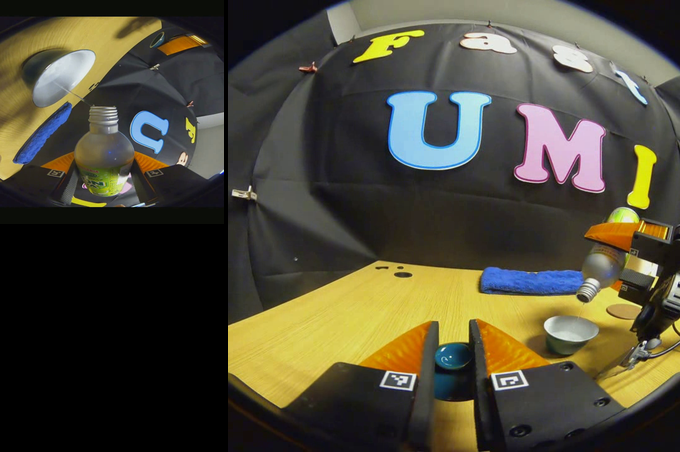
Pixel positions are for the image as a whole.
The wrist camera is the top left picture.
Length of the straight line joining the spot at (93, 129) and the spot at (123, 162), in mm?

about 47mm

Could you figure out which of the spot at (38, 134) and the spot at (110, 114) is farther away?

the spot at (38, 134)

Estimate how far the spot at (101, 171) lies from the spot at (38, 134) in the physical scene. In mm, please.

about 245mm

